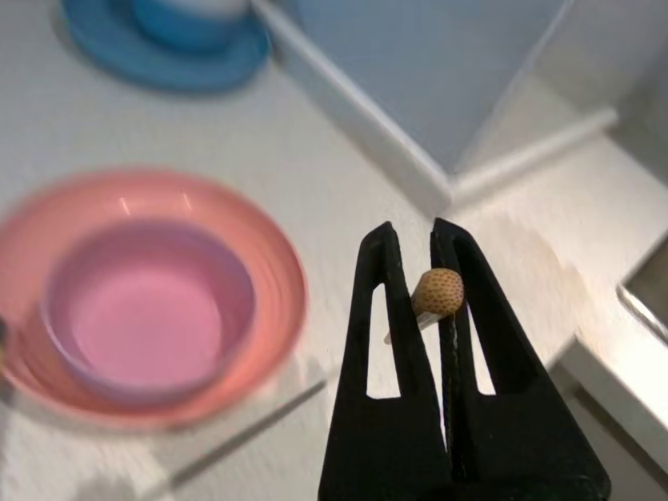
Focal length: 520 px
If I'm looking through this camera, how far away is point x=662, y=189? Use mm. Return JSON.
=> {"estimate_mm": 726}
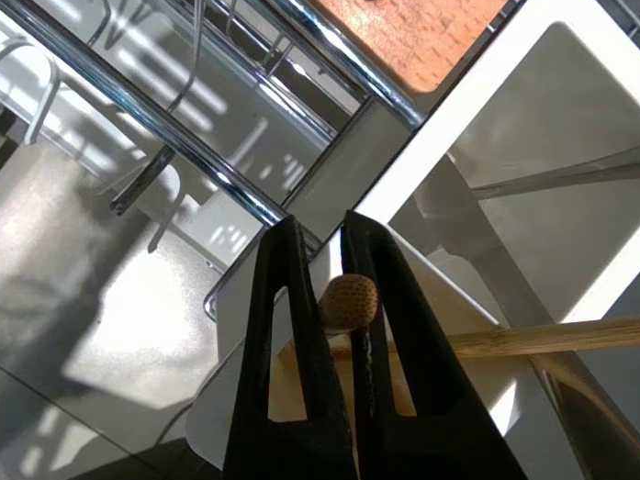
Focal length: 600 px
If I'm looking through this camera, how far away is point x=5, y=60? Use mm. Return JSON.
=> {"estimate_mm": 491}
